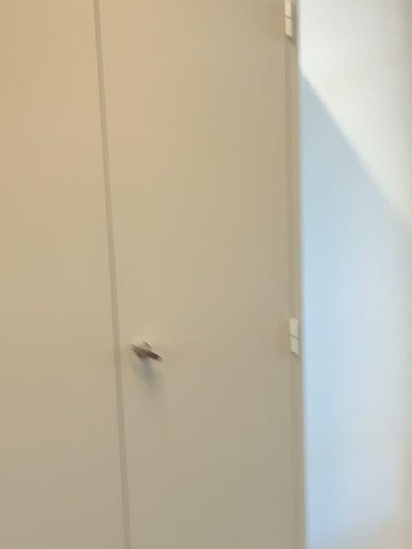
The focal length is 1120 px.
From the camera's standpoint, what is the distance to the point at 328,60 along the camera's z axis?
11.2 feet

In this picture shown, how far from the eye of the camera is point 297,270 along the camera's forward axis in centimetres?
340

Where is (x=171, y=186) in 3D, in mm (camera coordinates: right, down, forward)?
(-85, -215, 2794)

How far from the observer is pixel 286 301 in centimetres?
290

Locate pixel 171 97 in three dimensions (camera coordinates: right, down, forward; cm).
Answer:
(-8, -43, 276)

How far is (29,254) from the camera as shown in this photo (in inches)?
108

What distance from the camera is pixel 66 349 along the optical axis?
2.79 meters

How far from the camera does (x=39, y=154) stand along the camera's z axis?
8.89 feet

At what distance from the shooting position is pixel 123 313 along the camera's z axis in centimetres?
281

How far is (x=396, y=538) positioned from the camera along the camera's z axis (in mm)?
3688

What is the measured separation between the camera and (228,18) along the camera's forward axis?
278 cm

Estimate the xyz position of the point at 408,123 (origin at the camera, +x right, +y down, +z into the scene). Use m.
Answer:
(0.62, -0.46, 3.48)
